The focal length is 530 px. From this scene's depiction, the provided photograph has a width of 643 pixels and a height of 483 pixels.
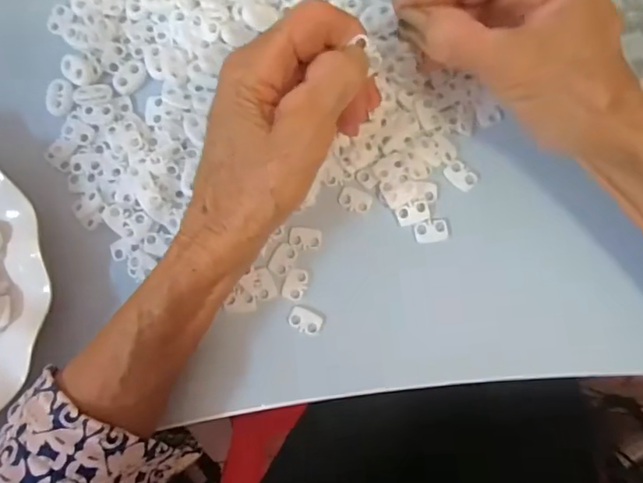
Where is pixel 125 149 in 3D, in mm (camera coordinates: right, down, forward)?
(-113, -53, 297)

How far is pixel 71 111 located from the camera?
304mm

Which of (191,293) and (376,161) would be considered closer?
(191,293)

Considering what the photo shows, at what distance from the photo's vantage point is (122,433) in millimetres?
242

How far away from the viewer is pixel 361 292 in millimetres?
299

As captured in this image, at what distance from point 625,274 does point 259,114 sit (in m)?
0.22

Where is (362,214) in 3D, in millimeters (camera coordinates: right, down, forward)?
(23, -16, 302)

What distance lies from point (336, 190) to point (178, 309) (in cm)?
11.5

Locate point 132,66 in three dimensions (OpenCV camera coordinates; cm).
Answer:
(-11.2, -10.3, 30.5)

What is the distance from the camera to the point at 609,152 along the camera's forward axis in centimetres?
24.3

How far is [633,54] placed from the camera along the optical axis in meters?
0.31

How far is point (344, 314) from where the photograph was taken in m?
0.30

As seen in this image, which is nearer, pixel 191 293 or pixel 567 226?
pixel 191 293

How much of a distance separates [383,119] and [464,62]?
0.224 ft

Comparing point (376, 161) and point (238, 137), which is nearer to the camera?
point (238, 137)

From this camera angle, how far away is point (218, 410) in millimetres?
279

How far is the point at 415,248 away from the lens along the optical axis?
30.1 centimetres

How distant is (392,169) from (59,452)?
22.0 centimetres

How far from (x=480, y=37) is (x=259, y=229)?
128 millimetres

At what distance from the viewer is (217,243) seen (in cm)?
22.7

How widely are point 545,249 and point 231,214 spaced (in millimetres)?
178
